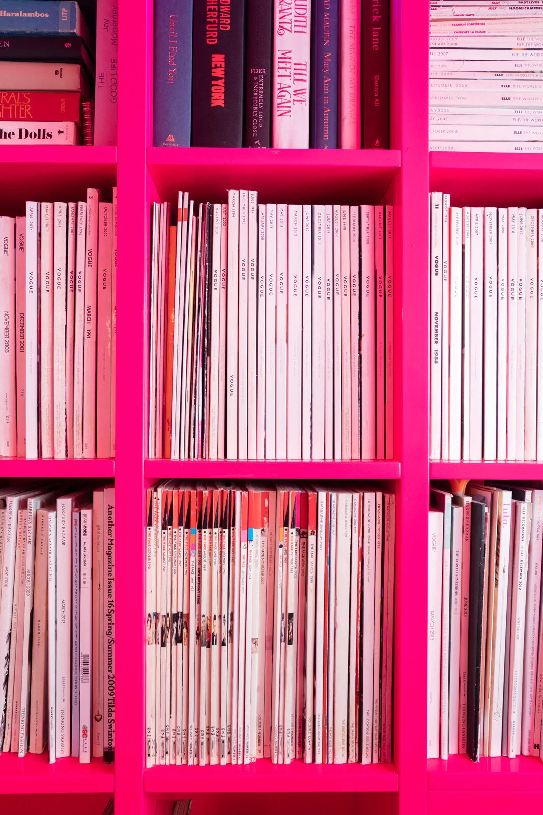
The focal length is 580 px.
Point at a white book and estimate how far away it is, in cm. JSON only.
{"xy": [341, 627], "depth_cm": 60.5}
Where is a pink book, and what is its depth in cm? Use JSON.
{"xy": [90, 331], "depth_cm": 61.2}
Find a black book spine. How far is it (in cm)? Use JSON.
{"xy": [476, 623], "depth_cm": 61.1}
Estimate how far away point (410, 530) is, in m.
0.590
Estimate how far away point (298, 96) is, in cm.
61.7
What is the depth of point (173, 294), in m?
0.619
